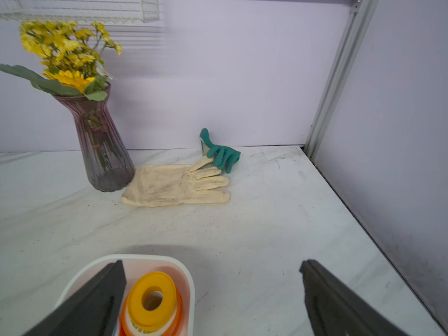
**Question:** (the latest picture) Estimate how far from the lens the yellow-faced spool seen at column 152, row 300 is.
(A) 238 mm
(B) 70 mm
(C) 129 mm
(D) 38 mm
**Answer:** A

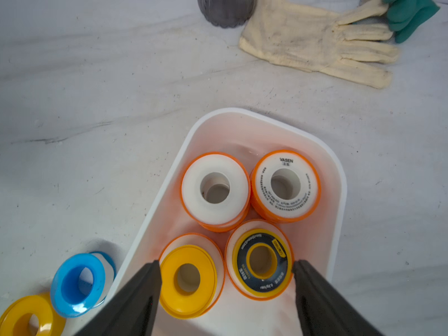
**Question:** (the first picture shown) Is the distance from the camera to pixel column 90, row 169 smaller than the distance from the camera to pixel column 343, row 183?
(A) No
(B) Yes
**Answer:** B

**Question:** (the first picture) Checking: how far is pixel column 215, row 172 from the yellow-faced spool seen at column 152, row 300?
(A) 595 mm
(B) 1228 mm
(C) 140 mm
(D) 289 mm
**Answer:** D

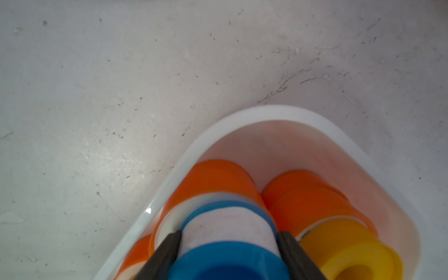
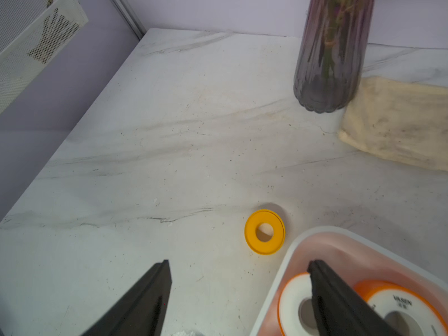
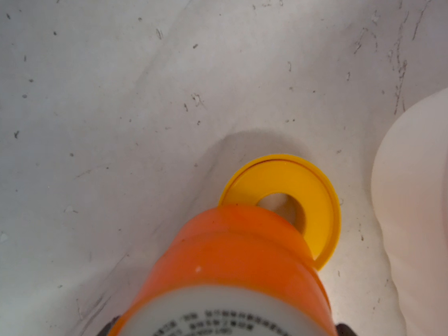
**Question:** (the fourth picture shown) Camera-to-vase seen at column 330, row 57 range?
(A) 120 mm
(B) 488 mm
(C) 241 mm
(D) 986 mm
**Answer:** C

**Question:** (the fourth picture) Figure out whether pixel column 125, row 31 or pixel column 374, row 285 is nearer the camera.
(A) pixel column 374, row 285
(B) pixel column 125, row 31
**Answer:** A

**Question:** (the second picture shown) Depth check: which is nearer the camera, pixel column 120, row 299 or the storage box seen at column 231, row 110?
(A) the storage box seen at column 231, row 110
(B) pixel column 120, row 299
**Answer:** B

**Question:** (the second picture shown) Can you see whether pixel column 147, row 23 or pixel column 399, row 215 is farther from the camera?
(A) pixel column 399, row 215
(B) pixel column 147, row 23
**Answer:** B

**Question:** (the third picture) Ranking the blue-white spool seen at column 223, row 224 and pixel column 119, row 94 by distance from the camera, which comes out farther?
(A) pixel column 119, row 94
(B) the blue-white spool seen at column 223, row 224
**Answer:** A

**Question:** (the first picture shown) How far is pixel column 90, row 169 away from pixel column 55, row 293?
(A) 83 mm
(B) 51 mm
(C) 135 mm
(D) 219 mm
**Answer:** D

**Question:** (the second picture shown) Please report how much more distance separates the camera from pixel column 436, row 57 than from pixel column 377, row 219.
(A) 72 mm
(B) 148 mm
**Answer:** A

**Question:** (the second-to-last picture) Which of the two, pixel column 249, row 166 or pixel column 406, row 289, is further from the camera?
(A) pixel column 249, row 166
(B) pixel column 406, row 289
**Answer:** A

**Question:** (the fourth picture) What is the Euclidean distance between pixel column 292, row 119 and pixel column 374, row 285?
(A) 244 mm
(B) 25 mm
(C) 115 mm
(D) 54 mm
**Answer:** A

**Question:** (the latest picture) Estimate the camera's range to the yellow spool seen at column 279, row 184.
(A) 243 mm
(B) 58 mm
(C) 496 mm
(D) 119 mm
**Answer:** D

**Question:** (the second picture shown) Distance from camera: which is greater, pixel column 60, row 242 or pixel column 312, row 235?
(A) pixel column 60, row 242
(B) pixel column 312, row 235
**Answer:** A

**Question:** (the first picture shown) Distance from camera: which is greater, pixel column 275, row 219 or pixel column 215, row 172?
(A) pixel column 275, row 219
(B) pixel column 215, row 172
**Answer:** B

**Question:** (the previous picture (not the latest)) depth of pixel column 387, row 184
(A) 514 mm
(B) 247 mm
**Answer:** B

